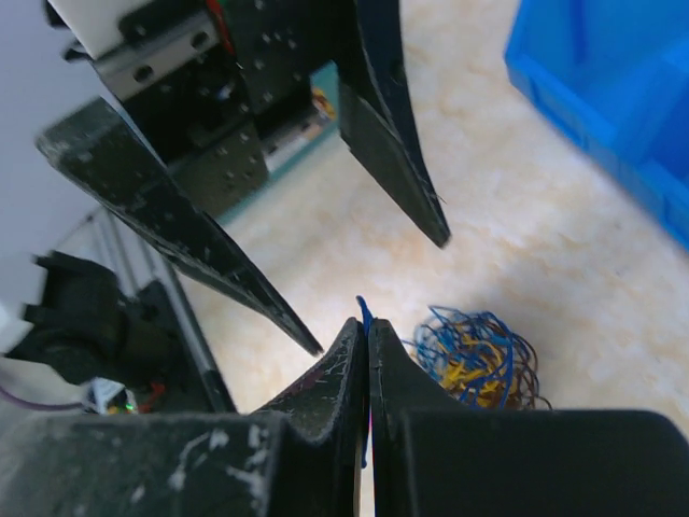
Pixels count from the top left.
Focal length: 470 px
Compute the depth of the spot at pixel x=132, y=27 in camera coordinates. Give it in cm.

13.9 centimeters

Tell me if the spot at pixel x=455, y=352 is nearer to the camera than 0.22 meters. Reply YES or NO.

NO

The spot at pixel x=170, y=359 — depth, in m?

0.471 meters

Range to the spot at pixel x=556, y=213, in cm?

36.5 centimeters

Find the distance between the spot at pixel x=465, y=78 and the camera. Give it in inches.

18.9 inches

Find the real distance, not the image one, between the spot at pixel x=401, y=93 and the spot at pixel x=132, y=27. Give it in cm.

9.3 centimeters

